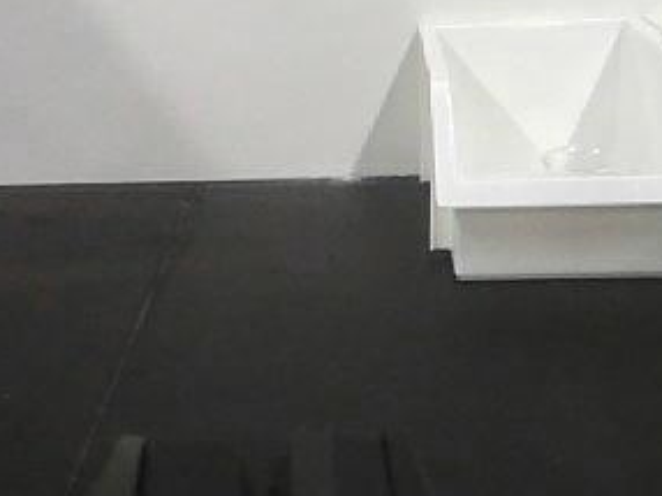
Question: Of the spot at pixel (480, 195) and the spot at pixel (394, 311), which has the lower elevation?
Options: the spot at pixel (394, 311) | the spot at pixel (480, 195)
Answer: the spot at pixel (394, 311)

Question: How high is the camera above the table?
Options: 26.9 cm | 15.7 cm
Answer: 26.9 cm

